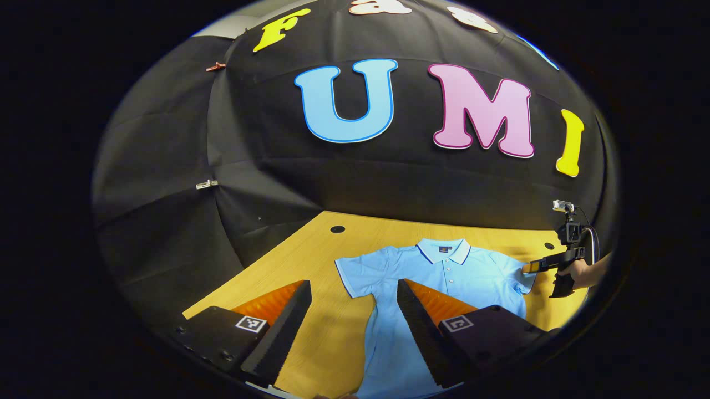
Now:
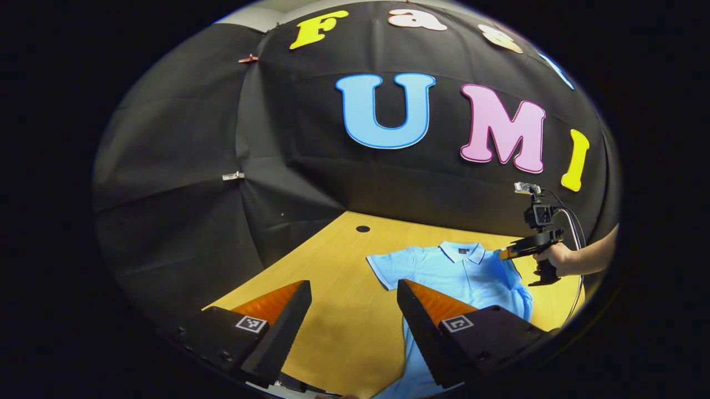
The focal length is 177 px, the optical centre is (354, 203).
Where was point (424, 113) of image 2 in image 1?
[388, 99]
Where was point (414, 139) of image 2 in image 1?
[379, 129]
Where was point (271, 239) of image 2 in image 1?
[250, 244]
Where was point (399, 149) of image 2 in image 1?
[364, 141]
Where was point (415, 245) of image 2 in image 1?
[391, 245]
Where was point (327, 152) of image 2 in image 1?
[294, 152]
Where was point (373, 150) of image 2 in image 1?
[337, 145]
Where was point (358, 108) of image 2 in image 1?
[317, 102]
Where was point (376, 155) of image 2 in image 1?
[341, 150]
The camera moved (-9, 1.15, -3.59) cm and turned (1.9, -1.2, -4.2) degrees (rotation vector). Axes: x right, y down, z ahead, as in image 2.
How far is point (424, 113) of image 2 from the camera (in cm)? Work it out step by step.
In image 1: (388, 99)
Lens distortion: too large to triangulate
Estimated depth ≈ 45.2 cm
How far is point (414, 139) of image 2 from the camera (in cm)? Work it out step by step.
In image 1: (379, 129)
Lens distortion: too large to triangulate
Estimated depth ≈ 50.7 cm
